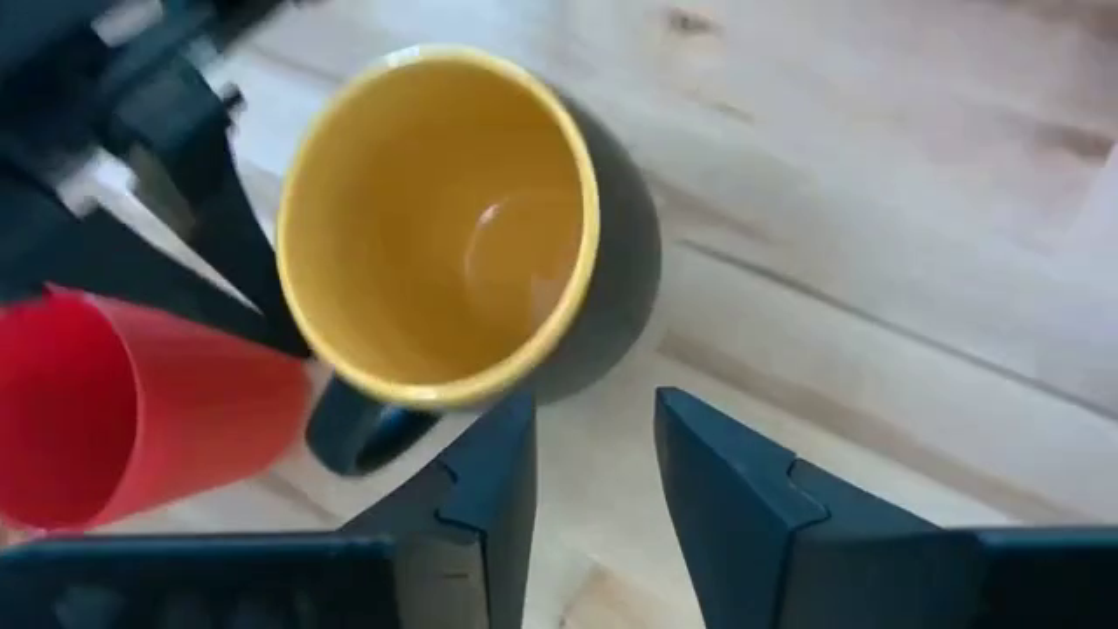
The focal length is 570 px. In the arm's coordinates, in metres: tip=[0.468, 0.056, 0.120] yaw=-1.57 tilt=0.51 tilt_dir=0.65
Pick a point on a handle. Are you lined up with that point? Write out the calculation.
Handle: pixel (362, 430)
Spot straight below the gripper: (684, 374)
Offset right in the picture ≈ -0.081 m
Offset up in the picture ≈ -0.013 m
Picture right, in the arm's axes = (cos(yaw), sin(yaw)) = (cos(-1.57), sin(-1.57)) = (0.001, -1.000)
Picture up, in the arm's axes = (-sin(yaw), cos(yaw)) = (1.000, 0.001)
Move = offset right * picture right + offset up * picture up = -0.081 * (0.001, -1.000) + (-0.013) * (1.000, 0.001) = (-0.013, 0.081) m
Target = tip + move = (0.468, 0.056) + (-0.013, 0.081) = (0.455, 0.137) m
Length of the move = sqrt((-0.013)^2 + 0.081^2) = 0.082 m
Lined up (within 0.02 m)? 0.082 >= 0.02, so no
